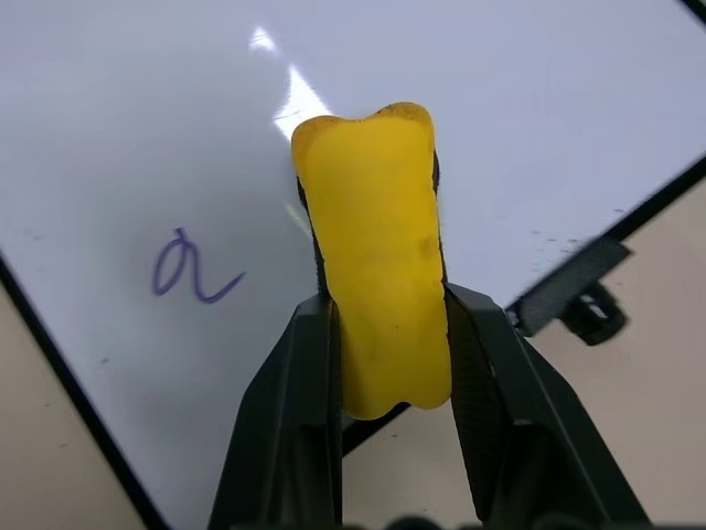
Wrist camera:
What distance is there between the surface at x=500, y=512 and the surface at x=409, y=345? 0.033 m
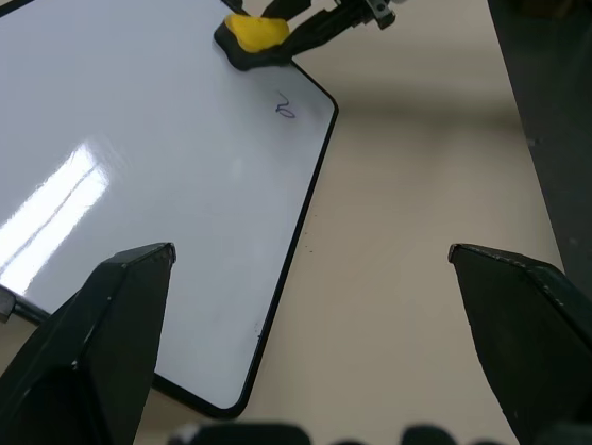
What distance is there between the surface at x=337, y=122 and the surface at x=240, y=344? 0.236 m
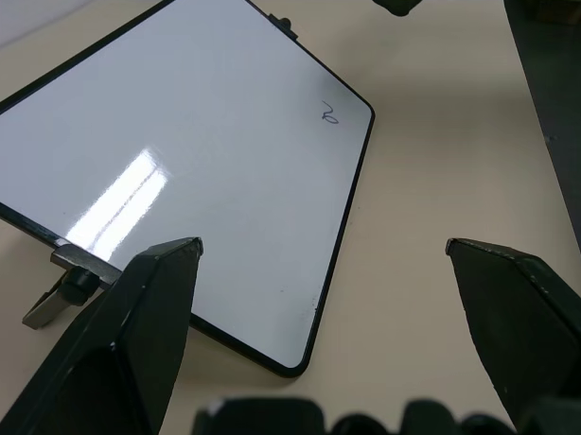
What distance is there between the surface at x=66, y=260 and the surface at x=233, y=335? 0.090 m
